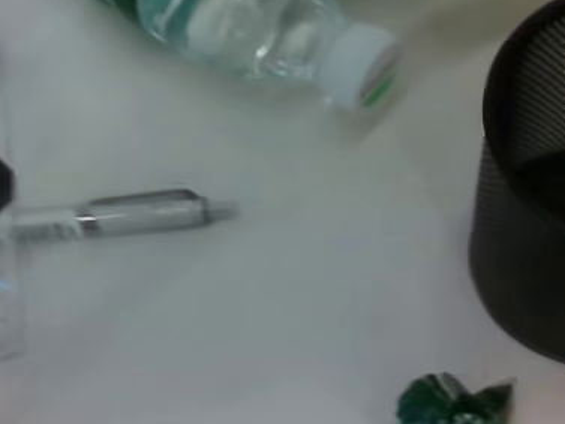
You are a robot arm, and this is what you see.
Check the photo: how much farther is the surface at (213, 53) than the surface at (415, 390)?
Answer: about 59 mm
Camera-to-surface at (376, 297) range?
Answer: about 331 mm
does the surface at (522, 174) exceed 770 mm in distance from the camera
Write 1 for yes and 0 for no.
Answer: 0
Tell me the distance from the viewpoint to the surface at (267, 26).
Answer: about 340 mm
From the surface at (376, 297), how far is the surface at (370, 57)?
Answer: about 86 mm
